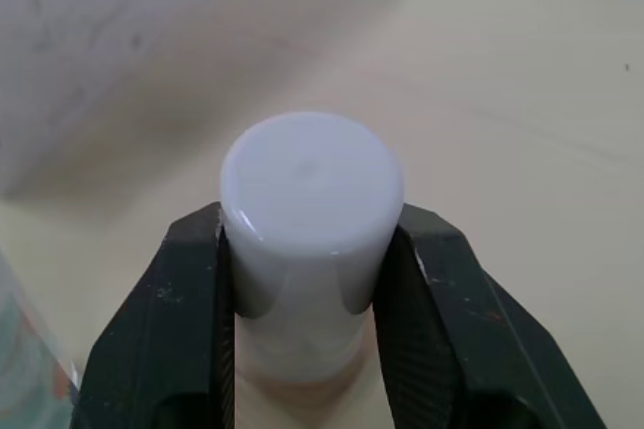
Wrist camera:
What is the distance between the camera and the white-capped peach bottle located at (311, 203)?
7.6 cm
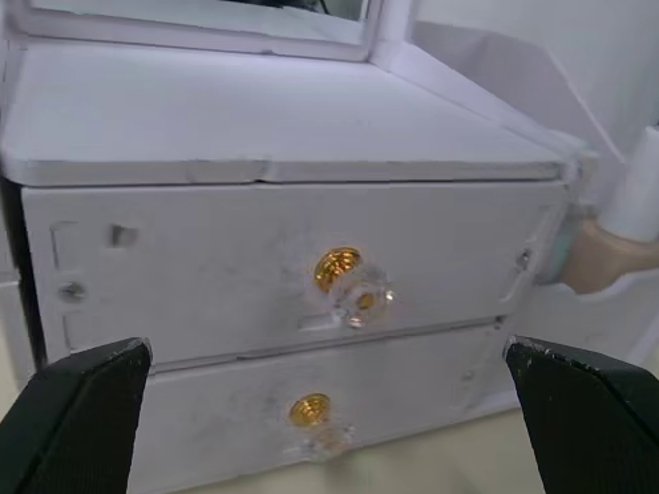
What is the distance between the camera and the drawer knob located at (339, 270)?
14.1 cm
